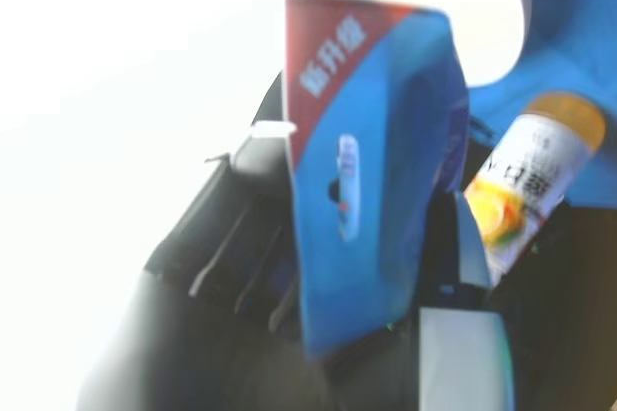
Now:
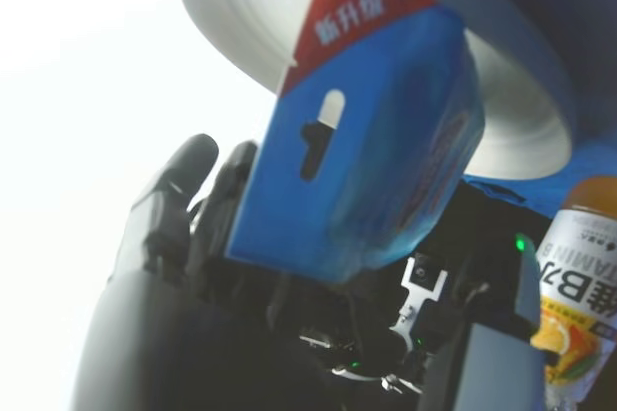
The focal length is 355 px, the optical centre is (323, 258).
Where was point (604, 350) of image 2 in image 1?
[527, 229]
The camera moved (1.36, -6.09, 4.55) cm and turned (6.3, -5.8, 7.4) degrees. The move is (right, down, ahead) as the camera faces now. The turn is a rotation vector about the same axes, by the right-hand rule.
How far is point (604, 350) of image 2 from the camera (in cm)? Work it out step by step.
In image 1: (527, 229)
Lens distortion: too large to triangulate
Depth by eye ≈ 16.9 cm
